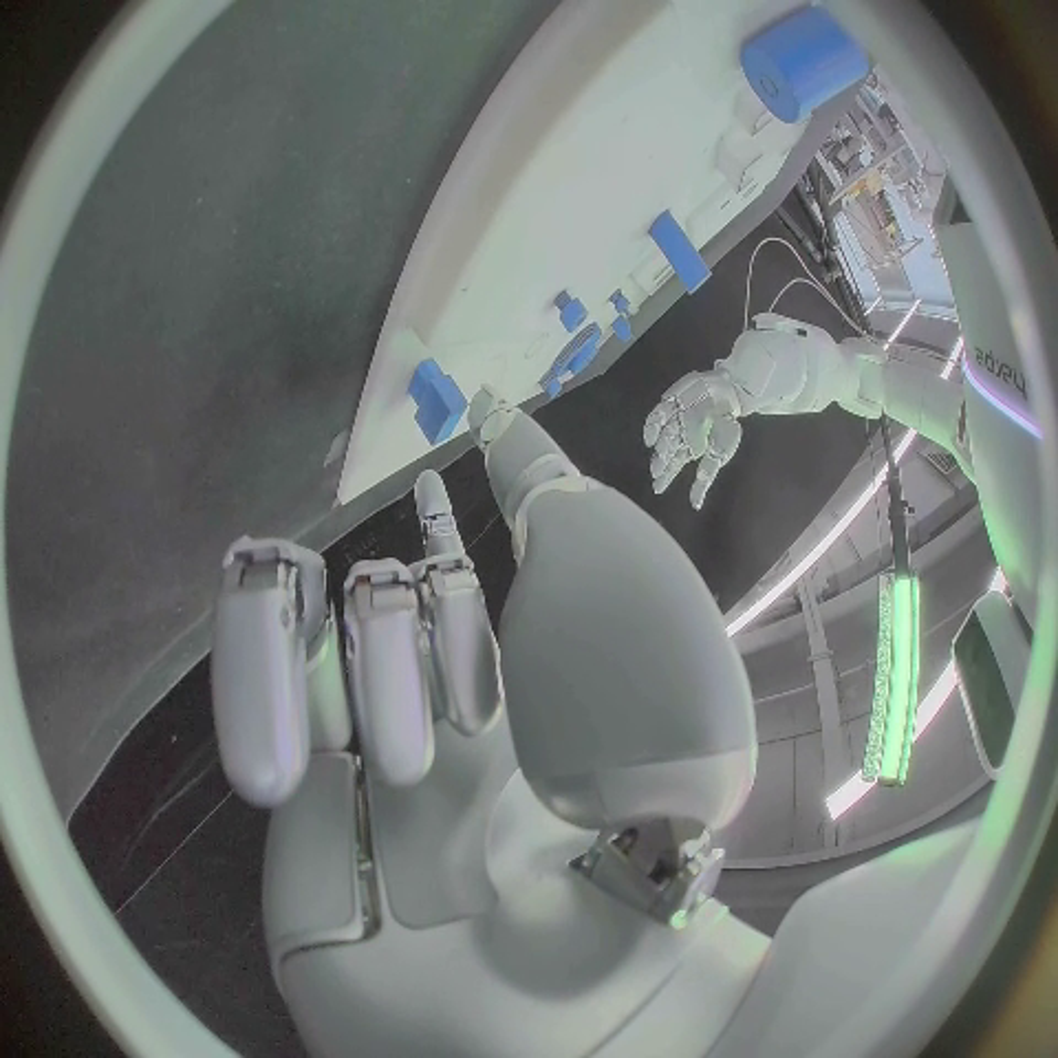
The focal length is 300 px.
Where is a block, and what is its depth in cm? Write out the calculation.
Position in the image: (439, 402)
Edge pixels: (416, 412), (455, 386)
Apparent size = sqrt((455 - 416)^2 + (412 - 386)^2) = 47 px
True size ≈ 1.9 cm
Distance from the camera = focal length * true size / apparent size = 300 * 1.9 / 47 = 12.1 cm
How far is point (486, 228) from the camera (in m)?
0.060
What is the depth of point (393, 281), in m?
0.072
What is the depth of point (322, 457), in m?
0.117
